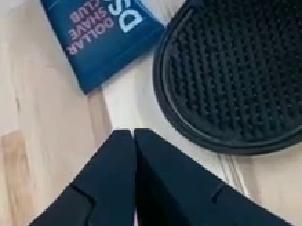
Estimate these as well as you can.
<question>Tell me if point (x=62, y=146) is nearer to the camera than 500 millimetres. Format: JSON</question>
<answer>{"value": true}</answer>
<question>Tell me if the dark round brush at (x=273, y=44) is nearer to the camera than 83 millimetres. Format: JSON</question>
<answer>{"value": false}</answer>
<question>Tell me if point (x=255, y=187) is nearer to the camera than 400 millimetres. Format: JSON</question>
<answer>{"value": true}</answer>
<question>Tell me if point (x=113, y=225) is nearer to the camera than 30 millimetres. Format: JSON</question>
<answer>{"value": false}</answer>
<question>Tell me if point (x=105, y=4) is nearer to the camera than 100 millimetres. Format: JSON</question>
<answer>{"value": false}</answer>
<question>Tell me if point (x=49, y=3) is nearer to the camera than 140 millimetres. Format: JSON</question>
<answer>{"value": false}</answer>
